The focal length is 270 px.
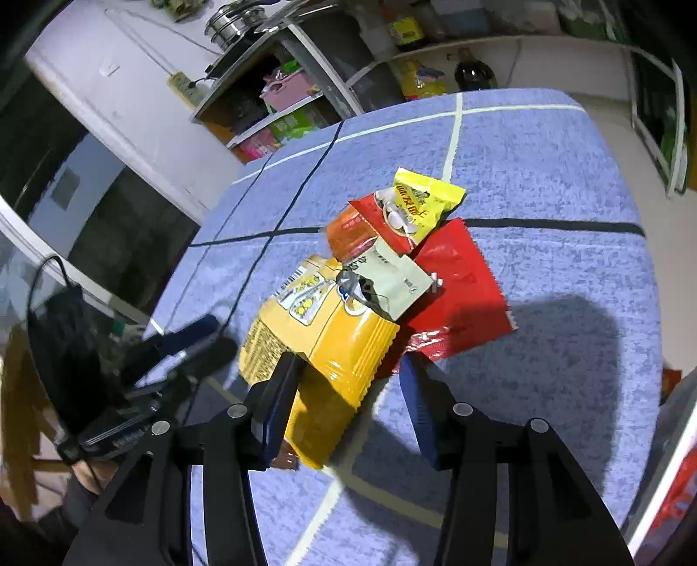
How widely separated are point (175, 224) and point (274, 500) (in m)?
2.729

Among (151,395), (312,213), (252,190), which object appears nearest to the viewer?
(151,395)

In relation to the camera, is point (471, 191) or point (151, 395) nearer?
point (151, 395)

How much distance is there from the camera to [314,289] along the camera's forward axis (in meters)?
0.133

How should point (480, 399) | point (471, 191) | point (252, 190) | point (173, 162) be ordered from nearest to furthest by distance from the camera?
1. point (480, 399)
2. point (471, 191)
3. point (252, 190)
4. point (173, 162)

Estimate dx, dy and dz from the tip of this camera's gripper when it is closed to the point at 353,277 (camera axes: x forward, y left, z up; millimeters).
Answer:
(5, -2, 44)

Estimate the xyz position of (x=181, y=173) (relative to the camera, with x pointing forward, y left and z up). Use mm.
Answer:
(984, 767, 552)

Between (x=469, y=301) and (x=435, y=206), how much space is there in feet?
0.215

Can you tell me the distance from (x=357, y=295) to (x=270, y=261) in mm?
143

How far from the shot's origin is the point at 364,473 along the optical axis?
0.348 ft

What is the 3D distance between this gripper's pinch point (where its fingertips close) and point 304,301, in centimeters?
3.9

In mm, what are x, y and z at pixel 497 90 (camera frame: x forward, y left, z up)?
(192, -162, 218)

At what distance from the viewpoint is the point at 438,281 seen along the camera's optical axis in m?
0.135

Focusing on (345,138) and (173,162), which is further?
(173,162)

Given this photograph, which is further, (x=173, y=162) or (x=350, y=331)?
(x=173, y=162)

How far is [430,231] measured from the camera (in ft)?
0.501

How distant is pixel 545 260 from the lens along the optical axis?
10.7cm

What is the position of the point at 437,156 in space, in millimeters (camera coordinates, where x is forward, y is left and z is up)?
(188, -73, 110)

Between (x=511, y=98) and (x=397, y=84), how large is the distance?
37.87 inches

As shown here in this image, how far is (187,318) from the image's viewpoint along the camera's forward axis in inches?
11.32

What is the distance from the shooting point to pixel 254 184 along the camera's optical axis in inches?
15.40

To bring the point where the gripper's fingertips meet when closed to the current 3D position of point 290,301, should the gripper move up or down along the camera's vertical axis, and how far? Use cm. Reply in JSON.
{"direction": "up", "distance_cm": 3.2}

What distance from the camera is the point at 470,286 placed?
0.408ft

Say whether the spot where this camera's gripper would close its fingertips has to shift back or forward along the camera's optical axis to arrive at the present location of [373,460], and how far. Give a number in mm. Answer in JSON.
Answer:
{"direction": "back", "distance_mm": 22}

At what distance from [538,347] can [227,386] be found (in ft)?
0.682

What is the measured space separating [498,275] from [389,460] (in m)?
0.103

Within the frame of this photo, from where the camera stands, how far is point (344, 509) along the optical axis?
0.099m
